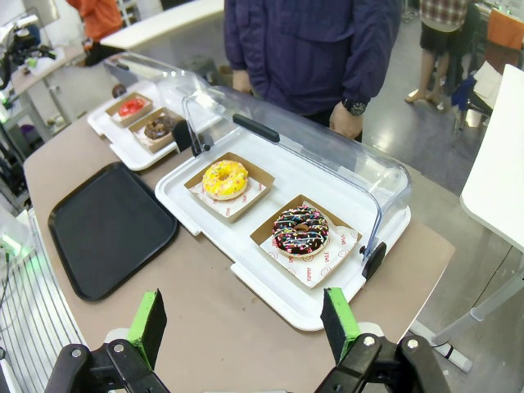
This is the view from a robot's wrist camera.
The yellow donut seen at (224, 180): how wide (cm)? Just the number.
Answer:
9.1
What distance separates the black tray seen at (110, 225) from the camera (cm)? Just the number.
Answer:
59.3
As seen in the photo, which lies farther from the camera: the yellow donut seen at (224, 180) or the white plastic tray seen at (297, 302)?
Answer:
yellow donut
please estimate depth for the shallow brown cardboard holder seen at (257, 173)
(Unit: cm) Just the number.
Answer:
59.4
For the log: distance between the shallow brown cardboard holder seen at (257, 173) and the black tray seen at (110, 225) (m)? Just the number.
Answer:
0.343
